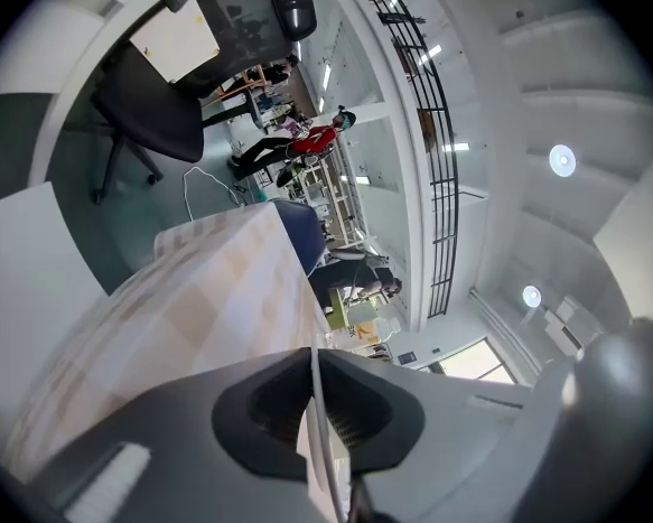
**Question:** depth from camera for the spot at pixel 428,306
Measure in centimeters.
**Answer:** 393.5

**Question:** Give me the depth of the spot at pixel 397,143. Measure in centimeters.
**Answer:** 223.3

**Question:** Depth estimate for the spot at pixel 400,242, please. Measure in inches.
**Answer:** 139.7

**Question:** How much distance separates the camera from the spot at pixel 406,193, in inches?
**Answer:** 104.1

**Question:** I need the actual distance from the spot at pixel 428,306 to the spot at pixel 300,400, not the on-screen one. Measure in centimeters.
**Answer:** 478.2

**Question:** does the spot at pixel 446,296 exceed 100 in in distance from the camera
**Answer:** Yes

